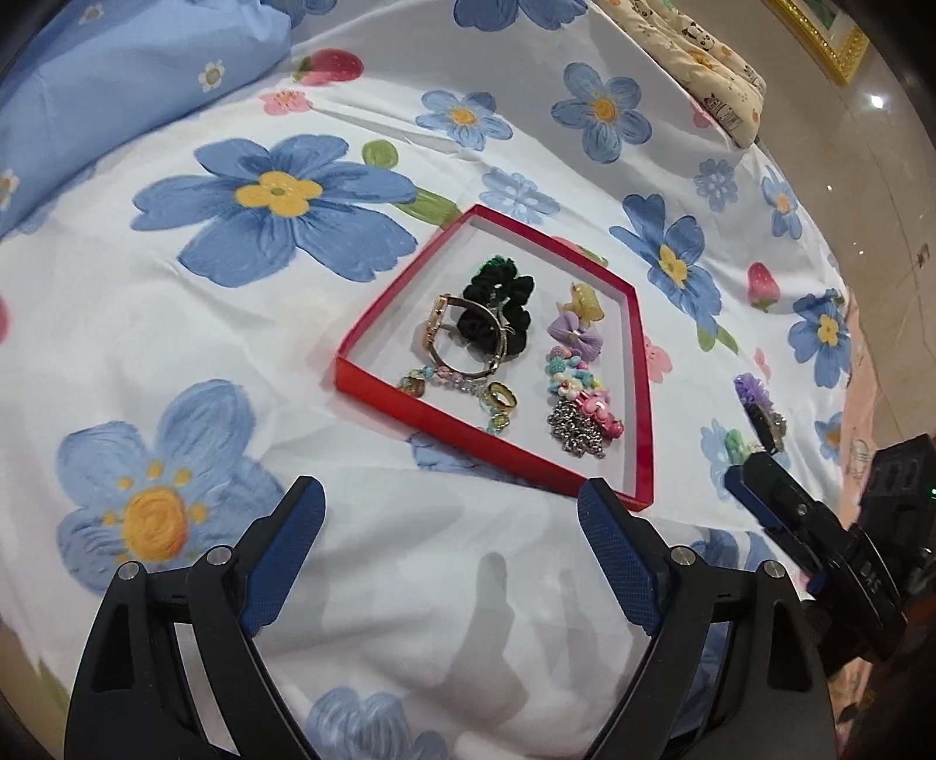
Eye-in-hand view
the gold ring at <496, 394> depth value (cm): 24.0
